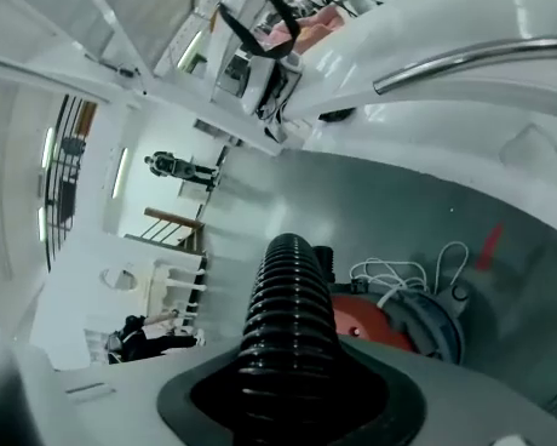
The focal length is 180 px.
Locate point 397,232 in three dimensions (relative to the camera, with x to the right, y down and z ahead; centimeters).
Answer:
(40.7, 2.5, 55.5)

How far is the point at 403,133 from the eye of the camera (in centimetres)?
73.4

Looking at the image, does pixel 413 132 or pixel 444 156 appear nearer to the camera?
pixel 444 156

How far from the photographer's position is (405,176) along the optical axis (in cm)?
58.6

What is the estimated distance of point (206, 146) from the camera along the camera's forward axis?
4.354 m

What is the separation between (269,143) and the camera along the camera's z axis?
1.479 meters

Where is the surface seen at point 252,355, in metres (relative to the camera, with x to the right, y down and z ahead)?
(-0.013, 0.061, 0.073)

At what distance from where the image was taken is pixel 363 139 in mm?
947

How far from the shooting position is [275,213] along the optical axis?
4.373 ft

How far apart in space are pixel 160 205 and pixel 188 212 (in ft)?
2.340

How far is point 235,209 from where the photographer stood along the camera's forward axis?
87.04 inches

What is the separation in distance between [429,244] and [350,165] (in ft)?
1.728

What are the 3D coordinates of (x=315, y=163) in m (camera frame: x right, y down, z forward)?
(0.222, -0.370, 1.095)

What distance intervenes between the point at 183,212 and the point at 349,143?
14.622 feet

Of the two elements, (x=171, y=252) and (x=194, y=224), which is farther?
(x=194, y=224)

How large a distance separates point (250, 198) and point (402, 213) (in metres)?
1.537

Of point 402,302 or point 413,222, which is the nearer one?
point 402,302

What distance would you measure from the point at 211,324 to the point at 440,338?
2.251 meters

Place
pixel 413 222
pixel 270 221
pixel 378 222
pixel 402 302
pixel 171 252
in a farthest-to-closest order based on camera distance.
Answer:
pixel 171 252 > pixel 270 221 > pixel 378 222 > pixel 413 222 > pixel 402 302

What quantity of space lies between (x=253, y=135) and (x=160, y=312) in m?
2.584

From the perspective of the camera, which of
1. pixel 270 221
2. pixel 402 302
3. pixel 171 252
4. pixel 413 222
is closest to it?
pixel 402 302

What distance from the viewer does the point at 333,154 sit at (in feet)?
3.180

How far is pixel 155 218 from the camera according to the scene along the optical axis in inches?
153.25
